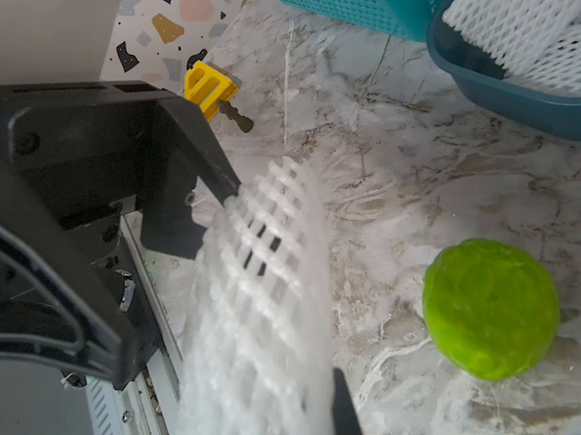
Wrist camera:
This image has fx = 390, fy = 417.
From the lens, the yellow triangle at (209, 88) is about 59 cm away.
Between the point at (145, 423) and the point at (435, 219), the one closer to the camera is the point at (435, 219).
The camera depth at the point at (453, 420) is 26 cm.
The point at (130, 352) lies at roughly 11 cm from the camera.
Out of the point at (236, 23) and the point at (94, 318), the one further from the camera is the point at (236, 23).
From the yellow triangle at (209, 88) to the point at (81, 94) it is 46 cm.
